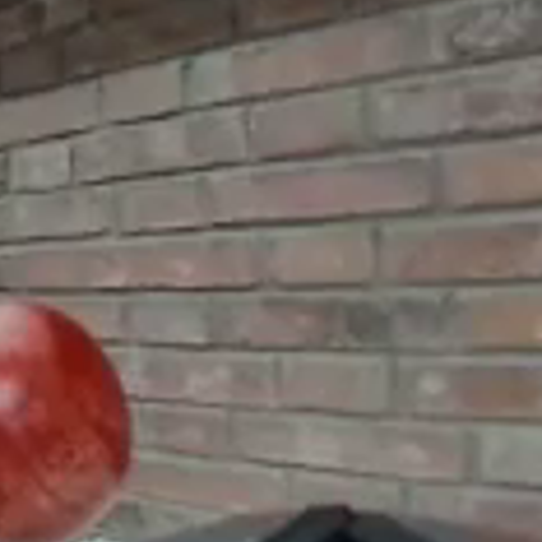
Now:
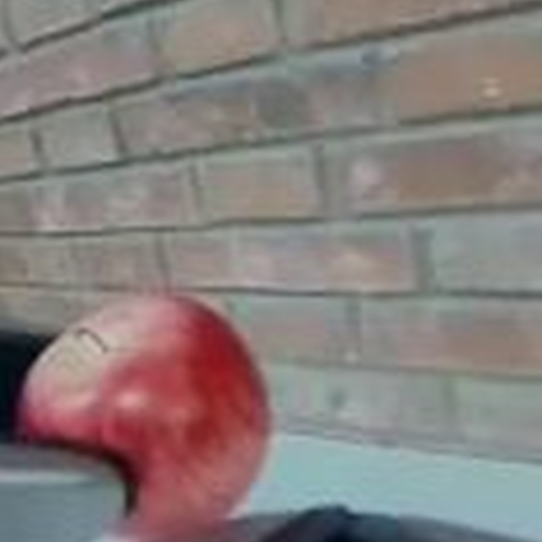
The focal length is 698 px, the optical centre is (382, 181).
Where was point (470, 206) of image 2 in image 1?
[514, 417]
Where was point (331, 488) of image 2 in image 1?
out of view
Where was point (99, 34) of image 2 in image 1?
[208, 239]
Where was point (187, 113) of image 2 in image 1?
[280, 316]
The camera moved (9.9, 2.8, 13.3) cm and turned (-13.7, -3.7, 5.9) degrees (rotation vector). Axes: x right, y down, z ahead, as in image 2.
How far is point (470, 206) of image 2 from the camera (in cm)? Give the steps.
In image 1: (514, 417)
Lens distortion: too large to triangulate
Estimated depth ≈ 42.5 cm
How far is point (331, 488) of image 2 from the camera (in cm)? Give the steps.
In image 1: out of view, so can't triangulate
Estimated depth ≈ 48.7 cm
